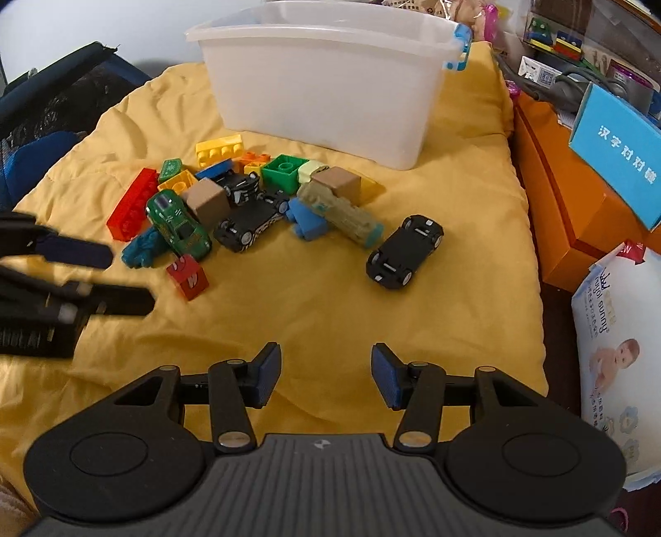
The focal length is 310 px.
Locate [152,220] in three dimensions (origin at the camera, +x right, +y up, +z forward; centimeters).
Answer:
(-13.2, 4.4, 20.1)

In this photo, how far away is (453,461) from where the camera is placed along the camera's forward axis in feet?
0.158

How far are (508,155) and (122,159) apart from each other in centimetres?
45.7

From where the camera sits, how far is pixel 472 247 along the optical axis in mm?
217

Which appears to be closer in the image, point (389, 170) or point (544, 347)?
point (544, 347)

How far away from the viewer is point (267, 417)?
15.1 centimetres

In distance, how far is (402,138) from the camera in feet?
0.825

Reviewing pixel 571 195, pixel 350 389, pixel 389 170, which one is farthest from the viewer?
pixel 389 170

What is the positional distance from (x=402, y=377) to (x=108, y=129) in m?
0.492

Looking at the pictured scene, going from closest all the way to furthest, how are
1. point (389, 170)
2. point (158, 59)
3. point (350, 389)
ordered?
point (350, 389) → point (389, 170) → point (158, 59)

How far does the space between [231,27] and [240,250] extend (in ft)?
0.681

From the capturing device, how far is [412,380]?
93 mm

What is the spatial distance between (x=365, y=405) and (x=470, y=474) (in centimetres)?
11.6

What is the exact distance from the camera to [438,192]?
25.3 cm

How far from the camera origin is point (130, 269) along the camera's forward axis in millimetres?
209

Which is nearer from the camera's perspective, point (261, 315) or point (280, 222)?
point (261, 315)

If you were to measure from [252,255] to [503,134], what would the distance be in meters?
0.329

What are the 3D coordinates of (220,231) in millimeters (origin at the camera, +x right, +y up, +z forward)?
(-79, 34, 213)

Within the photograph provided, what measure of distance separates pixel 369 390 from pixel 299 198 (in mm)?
134

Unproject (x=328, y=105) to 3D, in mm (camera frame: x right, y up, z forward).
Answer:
(0, 160, 253)

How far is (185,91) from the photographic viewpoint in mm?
379

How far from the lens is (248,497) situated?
40 millimetres

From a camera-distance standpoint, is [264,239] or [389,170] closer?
[264,239]
